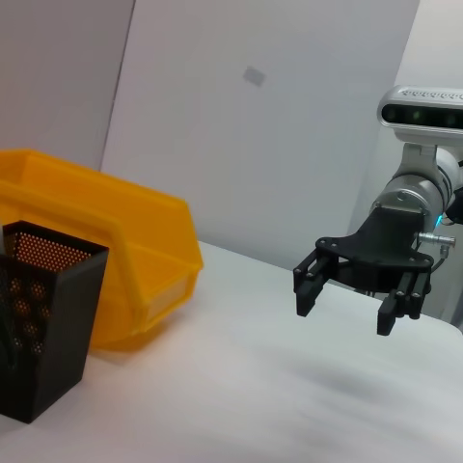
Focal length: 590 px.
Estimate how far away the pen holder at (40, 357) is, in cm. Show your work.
Real span: about 13.1 cm
Edge pixels: (20, 419), (57, 232)
Span in the image = sqrt((57 - 20)^2 + (419 - 232)^2) = 191 px
Distance from the camera = focal length * real span / span in the image = 590 * 13.1 / 191 = 40.5 cm
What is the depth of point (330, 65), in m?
0.86
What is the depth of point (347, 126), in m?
0.88
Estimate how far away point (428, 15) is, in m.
2.69
